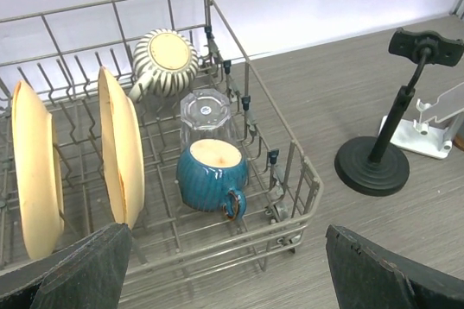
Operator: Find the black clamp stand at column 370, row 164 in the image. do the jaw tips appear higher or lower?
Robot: lower
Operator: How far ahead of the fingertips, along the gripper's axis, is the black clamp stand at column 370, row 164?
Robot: approx. 27.5 centimeters
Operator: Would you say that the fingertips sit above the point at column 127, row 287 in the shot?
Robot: yes
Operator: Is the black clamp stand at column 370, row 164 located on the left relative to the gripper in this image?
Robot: no
